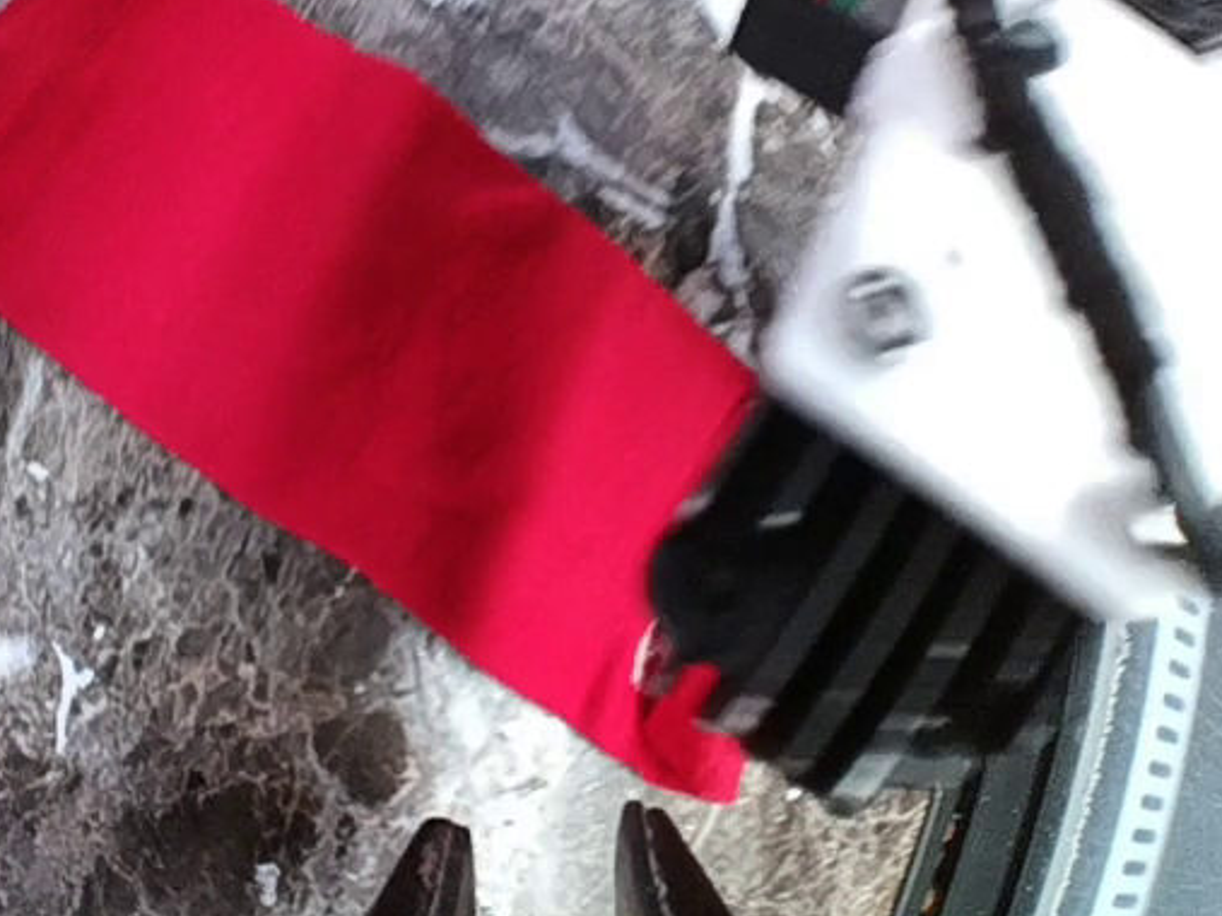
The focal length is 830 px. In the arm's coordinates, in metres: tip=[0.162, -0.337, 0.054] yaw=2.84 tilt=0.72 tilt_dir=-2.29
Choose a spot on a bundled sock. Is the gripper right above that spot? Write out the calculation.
Bundled sock: at (222, 210)
Where the gripper would land: (451, 768)
Error right in the image ≈ -0.043 m
Error up in the image ≈ 0.095 m
Image right, in the arm's axes = (cos(yaw), sin(yaw)) = (cos(2.84), sin(2.84)) = (-0.955, 0.297)
Image up, in the arm's axes = (-sin(yaw), cos(yaw)) = (-0.297, -0.955)
Move = error right * image right + error up * image up = -0.043 * (-0.955, 0.297) + 0.095 * (-0.297, -0.955) = (0.013, -0.103) m
Target = tip + move = (0.162, -0.337) + (0.013, -0.103) = (0.175, -0.440) m
Length of the move = sqrt(0.013^2 + (-0.103)^2) = 0.104 m
Lined up (within 0.02 m)? 0.104 >= 0.02, so no
